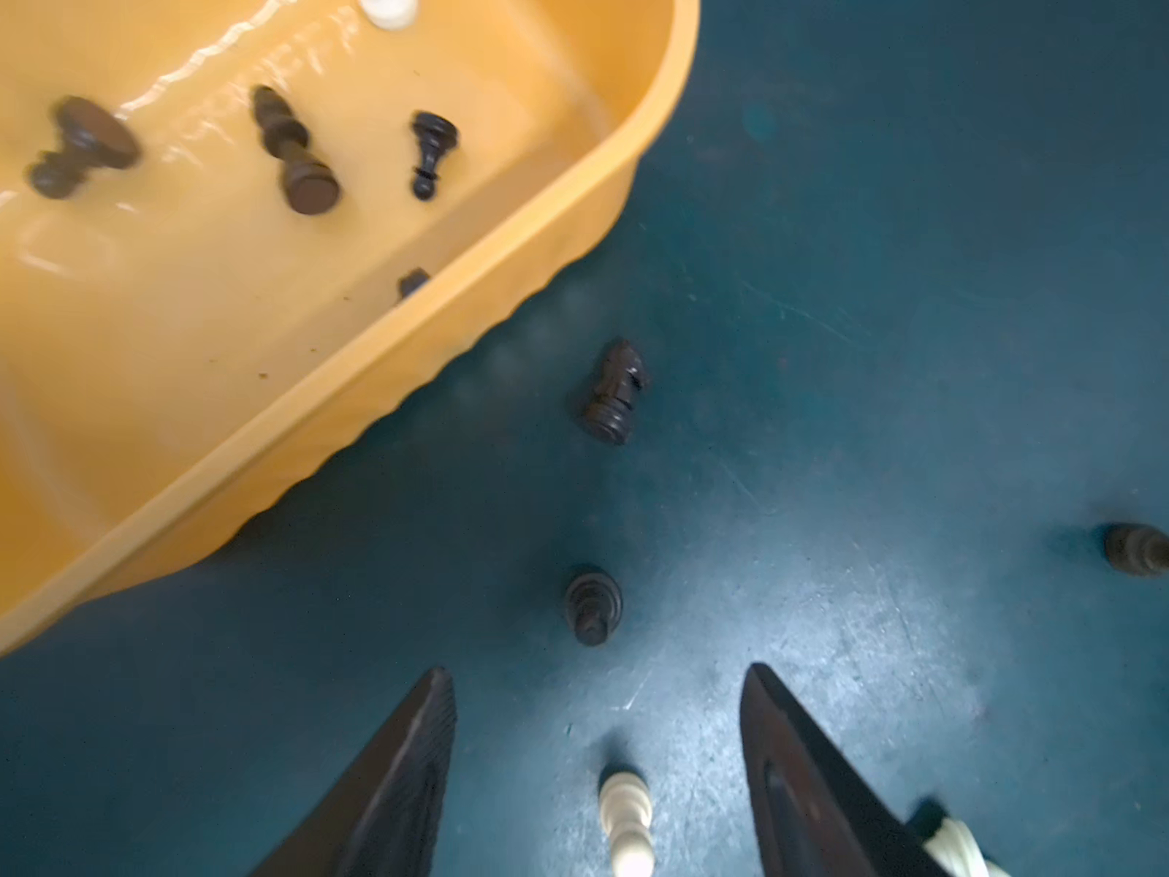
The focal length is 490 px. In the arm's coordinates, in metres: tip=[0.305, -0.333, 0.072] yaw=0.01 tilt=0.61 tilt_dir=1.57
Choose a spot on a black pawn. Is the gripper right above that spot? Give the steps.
Black pawn: at (591, 608)
Spot straight below the gripper: (594, 636)
Gap right in the image ≈ 0.000 m
Gap up in the image ≈ 0.007 m
Image right, in the arm's axes = (cos(yaw), sin(yaw)) = (cos(0.01), sin(0.01)) = (1.000, 0.010)
Image up, in the arm's axes = (-sin(yaw), cos(yaw)) = (-0.010, 1.000)
Move = gap right × image right + gap up × image up = 0.000 × (1.000, 0.010) + 0.007 × (-0.010, 1.000) = (0.000, 0.007) m
New position = tip + move = (0.305, -0.333) + (0.000, 0.007) = (0.305, -0.326) m
Distance to move = √(0.000² + 0.007²) = 0.007 m
Lined up (within 0.02 m)? 0.007 < 0.02, so yes
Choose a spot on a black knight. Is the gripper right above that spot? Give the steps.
Black knight: at (613, 392)
Spot straight below the gripper: (594, 636)
Gap right in the image ≈ 0.007 m
Gap up in the image ≈ 0.068 m
Image right, in the arm's axes = (cos(yaw), sin(yaw)) = (cos(0.01), sin(0.01)) = (1.000, 0.010)
Image up, in the arm's axes = (-sin(yaw), cos(yaw)) = (-0.010, 1.000)
Move = gap right × image right + gap up × image up = 0.007 × (1.000, 0.010) + 0.068 × (-0.010, 1.000) = (0.006, 0.068) m
New position = tip + move = (0.305, -0.333) + (0.006, 0.068) = (0.311, -0.265) m
Distance to move = √(0.006² + 0.068²) = 0.068 m
Lined up (within 0.02 m)? 0.068 ≥ 0.02, so no
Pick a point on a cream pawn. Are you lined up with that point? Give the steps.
Cream pawn: at (627, 827)
Spot straight below the gripper: (594, 636)
Gap right in the image ≈ 0.010 m
Gap up in the image ≈ -0.046 m
Image right, in the arm's axes = (cos(yaw), sin(yaw)) = (cos(0.01), sin(0.01)) = (1.000, 0.010)
Image up, in the arm's axes = (-sin(yaw), cos(yaw)) = (-0.010, 1.000)
Move = gap right × image right + gap up × image up = 0.010 × (1.000, 0.010) + (-0.046) × (-0.010, 1.000) = (0.010, -0.046) m
New position = tip + move = (0.305, -0.333) + (0.010, -0.046) = (0.315, -0.379) m
Distance to move = √(0.010² + (-0.046)²) = 0.047 m
Lined up (within 0.02 m)? 0.047 ≥ 0.02, so no
